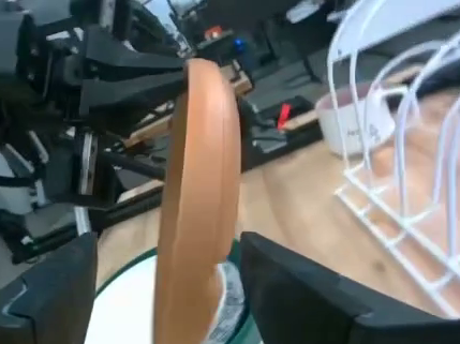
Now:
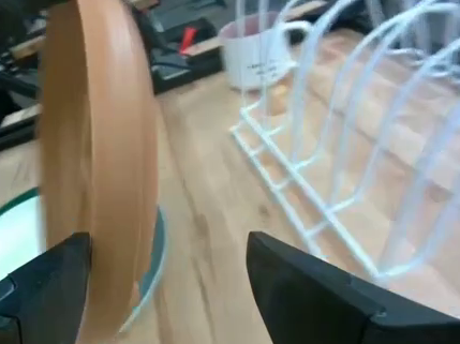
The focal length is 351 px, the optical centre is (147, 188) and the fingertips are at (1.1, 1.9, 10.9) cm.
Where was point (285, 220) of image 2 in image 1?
[404, 274]
